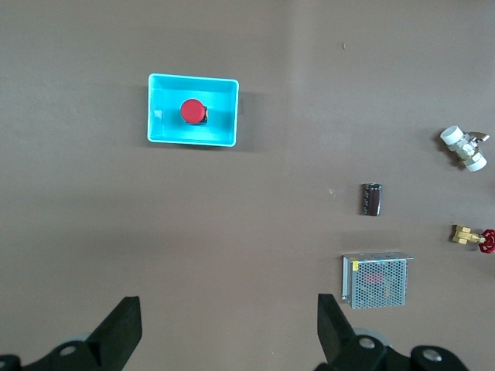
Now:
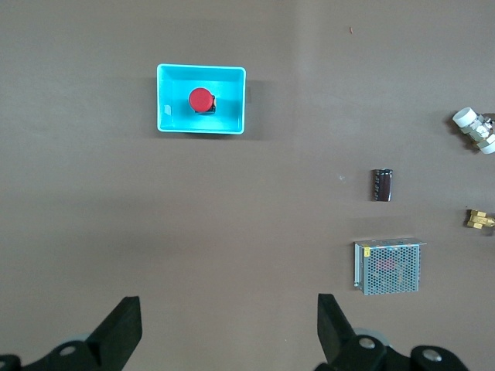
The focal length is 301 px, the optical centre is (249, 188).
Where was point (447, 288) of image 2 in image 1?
[432, 302]
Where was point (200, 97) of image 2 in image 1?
[192, 108]
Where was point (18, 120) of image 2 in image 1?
[1, 124]
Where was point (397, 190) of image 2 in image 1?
[385, 205]
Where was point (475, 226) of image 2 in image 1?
[460, 241]
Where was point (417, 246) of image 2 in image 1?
[404, 261]
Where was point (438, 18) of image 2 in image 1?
[427, 38]
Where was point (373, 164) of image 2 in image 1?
[363, 178]
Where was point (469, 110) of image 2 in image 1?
[456, 129]
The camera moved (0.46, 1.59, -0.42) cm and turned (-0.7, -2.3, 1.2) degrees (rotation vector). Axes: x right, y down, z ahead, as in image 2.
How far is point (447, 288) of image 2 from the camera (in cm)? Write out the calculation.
Same point in image 1: (432, 302)
Lens distortion: small
Without the rotation = (432, 302) rotated by (0.7, 2.3, -1.2) degrees = (450, 297)
Shift in y = 297 - 288 = 9 px, too small to triangulate
Depth by eye ≈ 62.8 cm
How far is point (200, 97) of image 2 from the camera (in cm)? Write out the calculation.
Same point in image 1: (192, 108)
Lens distortion: small
Without the rotation = (192, 108) rotated by (0.7, 2.3, -1.2) degrees = (203, 106)
Shift in y = 106 - 97 = 9 px, too small to triangulate
Depth by eye ≈ 48.3 cm
